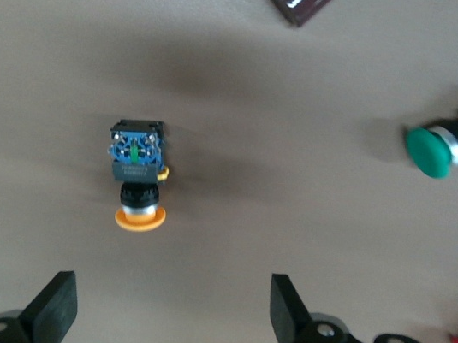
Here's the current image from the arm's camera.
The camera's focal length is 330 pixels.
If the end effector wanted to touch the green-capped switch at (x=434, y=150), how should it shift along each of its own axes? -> right: 171 mm, up: 59 mm and forward: 64 mm
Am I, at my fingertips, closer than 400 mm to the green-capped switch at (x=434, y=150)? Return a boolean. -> true
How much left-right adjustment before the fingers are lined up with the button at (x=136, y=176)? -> left: 32 mm
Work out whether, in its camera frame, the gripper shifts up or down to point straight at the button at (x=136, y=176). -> up
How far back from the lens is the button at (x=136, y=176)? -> 234 mm
